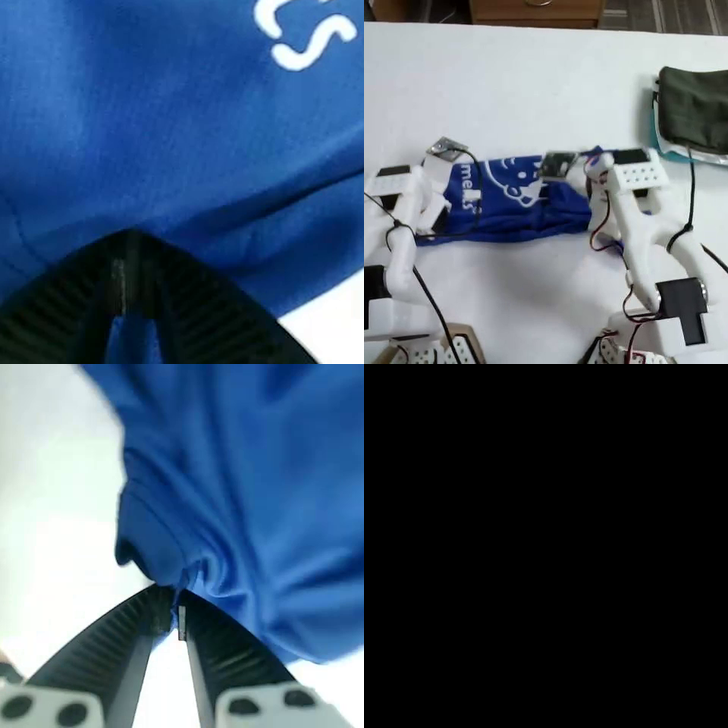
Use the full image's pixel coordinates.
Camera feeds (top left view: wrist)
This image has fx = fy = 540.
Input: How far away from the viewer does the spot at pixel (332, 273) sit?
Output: 129 mm or so.
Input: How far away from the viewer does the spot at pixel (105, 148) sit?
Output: 112 mm or so.
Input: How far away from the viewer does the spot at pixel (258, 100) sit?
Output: 117 mm or so.
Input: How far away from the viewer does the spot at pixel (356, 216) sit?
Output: 128 mm or so.
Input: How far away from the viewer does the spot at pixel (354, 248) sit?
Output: 128 mm or so.
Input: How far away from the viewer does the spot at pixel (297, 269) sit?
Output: 129 mm or so.
